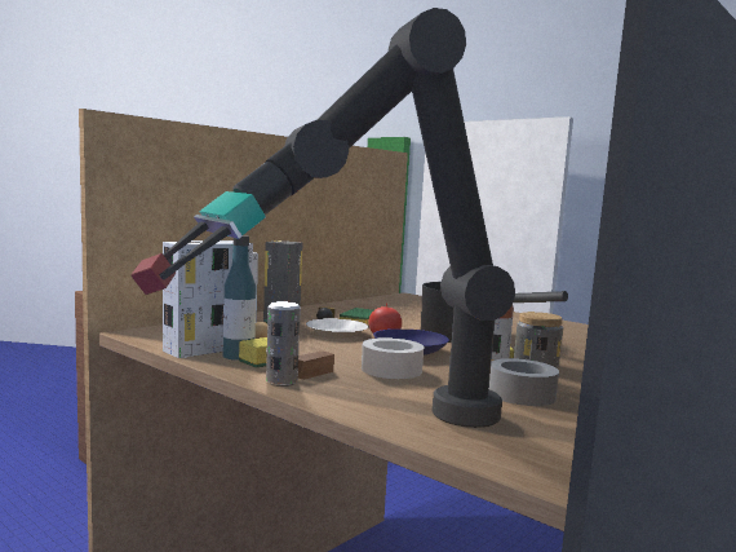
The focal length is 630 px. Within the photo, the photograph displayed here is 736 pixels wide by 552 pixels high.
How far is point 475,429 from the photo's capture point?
88.9 cm

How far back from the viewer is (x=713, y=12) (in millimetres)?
747

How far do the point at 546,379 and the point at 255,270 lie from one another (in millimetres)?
691

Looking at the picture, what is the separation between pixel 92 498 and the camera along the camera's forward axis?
1395 millimetres

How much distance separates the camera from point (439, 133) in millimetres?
846

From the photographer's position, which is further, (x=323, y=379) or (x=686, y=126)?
(x=323, y=379)

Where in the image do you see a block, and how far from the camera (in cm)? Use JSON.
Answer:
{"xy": [315, 365], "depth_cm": 109.9}

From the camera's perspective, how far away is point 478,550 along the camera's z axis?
83.99 inches

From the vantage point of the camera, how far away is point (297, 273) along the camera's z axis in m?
1.53

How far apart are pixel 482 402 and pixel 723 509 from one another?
0.74 metres

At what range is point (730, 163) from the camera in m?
0.91

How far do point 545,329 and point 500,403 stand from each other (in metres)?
0.35

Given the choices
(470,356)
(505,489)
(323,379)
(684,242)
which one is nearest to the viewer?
(505,489)

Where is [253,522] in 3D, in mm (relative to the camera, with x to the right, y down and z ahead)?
(-331, 714, 1788)

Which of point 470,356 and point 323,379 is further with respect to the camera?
point 323,379

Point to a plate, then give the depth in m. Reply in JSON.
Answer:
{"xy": [336, 326], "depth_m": 1.498}

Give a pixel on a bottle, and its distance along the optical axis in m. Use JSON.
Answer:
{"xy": [239, 300], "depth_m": 1.165}

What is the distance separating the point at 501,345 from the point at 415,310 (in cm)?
63.6

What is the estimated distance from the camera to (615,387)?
0.67 meters

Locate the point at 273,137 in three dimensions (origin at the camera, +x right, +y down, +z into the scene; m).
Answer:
(-0.252, -0.363, 1.679)
